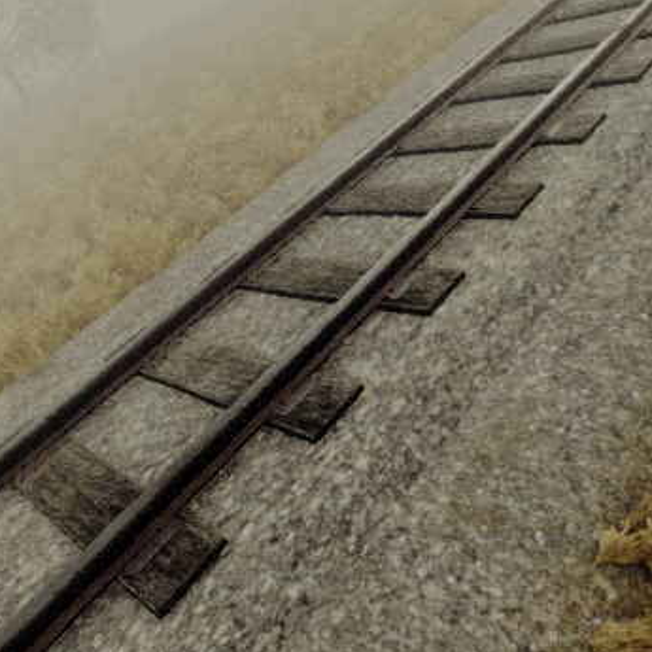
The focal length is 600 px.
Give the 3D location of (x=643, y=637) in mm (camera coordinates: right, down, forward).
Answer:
(1156, 1148, 2202)

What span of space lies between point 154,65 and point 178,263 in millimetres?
20399

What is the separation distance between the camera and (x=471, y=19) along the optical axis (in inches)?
484

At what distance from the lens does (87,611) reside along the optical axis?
2.94m

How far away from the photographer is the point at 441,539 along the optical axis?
2.83 meters

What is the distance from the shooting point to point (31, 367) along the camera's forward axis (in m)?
5.79

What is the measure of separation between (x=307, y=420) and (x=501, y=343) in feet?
4.26

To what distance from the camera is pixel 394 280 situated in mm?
4441

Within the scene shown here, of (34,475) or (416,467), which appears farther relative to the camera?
(34,475)

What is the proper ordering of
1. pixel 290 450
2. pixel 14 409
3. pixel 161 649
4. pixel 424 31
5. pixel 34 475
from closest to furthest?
pixel 161 649, pixel 290 450, pixel 34 475, pixel 14 409, pixel 424 31

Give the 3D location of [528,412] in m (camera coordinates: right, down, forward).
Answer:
(1.08, 0.48, 3.31)

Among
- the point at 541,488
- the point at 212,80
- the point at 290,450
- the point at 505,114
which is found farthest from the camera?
the point at 212,80

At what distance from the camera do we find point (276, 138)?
29.9 feet

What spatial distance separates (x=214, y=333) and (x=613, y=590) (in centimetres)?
334

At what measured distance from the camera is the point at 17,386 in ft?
18.7

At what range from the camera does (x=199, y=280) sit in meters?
5.83

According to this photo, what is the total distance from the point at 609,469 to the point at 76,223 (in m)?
9.50

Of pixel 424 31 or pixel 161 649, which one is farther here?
pixel 424 31

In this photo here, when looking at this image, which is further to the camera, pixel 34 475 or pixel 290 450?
pixel 34 475

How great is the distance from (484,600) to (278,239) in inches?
152

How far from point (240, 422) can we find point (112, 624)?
129cm

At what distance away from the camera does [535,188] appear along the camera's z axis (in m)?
4.91

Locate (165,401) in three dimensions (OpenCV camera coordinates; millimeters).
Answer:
(-1179, 559, 4299)
